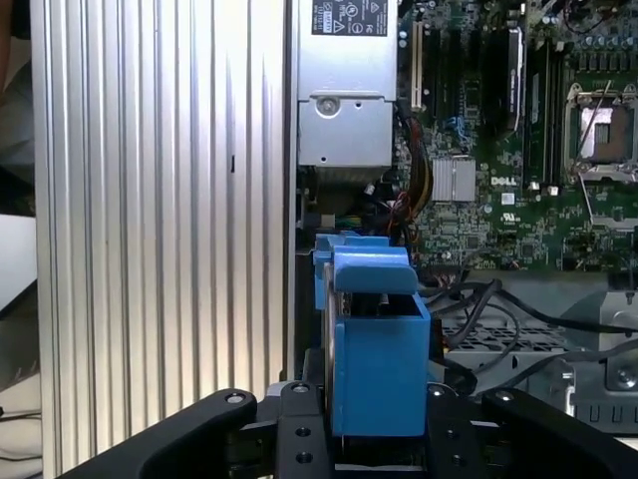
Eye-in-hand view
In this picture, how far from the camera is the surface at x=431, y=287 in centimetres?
About 41.3 centimetres.

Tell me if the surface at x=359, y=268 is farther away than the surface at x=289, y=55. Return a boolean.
False

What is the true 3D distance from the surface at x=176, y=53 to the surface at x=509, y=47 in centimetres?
About 32.7 centimetres.

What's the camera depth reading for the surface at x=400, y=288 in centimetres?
About 9.9 centimetres.

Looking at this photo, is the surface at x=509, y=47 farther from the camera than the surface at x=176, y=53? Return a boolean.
False

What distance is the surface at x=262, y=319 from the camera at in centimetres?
About 42.3 centimetres.

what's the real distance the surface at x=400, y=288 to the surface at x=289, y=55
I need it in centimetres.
About 21.3 centimetres.

